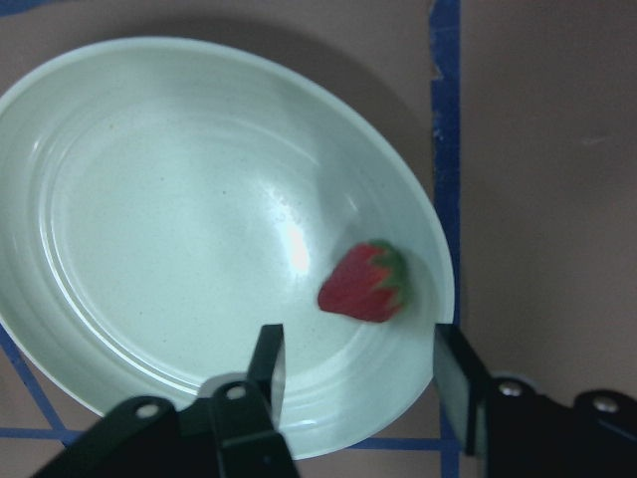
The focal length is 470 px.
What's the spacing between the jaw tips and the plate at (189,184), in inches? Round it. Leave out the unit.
4

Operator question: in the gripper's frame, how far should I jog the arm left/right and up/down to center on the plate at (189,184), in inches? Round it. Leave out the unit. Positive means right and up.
[-3, 2]

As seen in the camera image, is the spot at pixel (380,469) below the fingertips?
yes

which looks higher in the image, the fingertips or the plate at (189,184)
the plate at (189,184)

